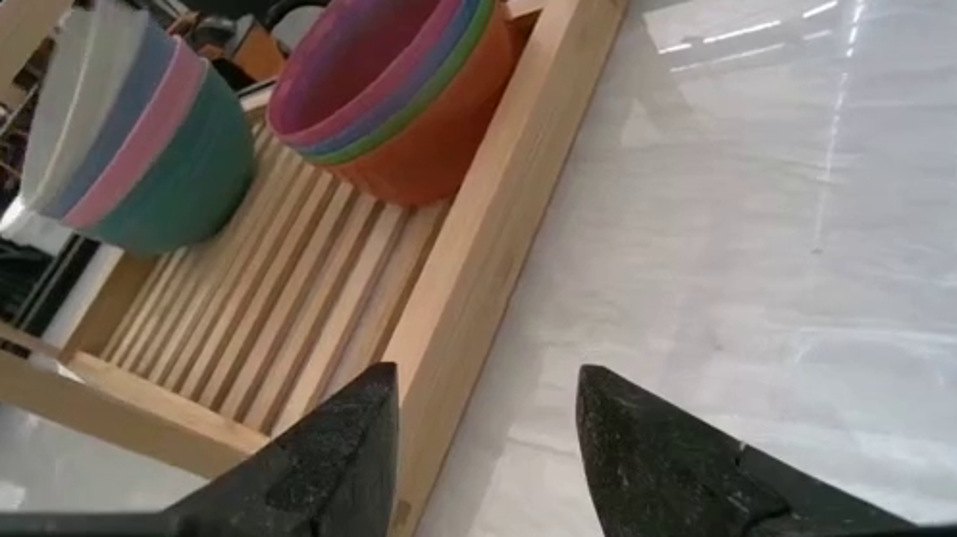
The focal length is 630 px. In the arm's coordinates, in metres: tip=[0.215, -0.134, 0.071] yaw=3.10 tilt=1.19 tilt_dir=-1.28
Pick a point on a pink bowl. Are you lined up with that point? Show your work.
Pink bowl: at (176, 95)
Where the gripper would land, going straight down: (675, 523)
Gap right in the picture ≈ -0.206 m
Gap up in the picture ≈ 0.279 m
Picture right, in the arm's axes = (cos(yaw), sin(yaw)) = (cos(3.10), sin(3.10)) = (-0.999, 0.042)
Picture up, in the arm's axes = (-sin(yaw), cos(yaw)) = (-0.042, -0.999)
Move = gap right · picture right + gap up · picture up = -0.206 · (-0.999, 0.042) + 0.279 · (-0.042, -0.999) = (0.194, -0.287) m
Goal = tip + move = (0.215, -0.134) + (0.194, -0.287) = (0.409, -0.421) m
Distance to move = √(0.194² + (-0.287)²) = 0.346 m
Lined up (within 0.02 m)? 0.346 ≥ 0.02, so no
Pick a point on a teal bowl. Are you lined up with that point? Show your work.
Teal bowl: at (180, 204)
Where the gripper would land, going straight down: (675, 523)
Gap right in the picture ≈ -0.248 m
Gap up in the picture ≈ 0.246 m
Picture right, in the arm's axes = (cos(yaw), sin(yaw)) = (cos(3.10), sin(3.10)) = (-0.999, 0.042)
Picture up, in the arm's axes = (-sin(yaw), cos(yaw)) = (-0.042, -0.999)
Move = gap right · picture right + gap up · picture up = -0.248 · (-0.999, 0.042) + 0.246 · (-0.042, -0.999) = (0.237, -0.256) m
Goal = tip + move = (0.215, -0.134) + (0.237, -0.256) = (0.452, -0.390) m
Distance to move = √(0.237² + (-0.256)²) = 0.349 m
Lined up (within 0.02 m)? 0.349 ≥ 0.02, so no
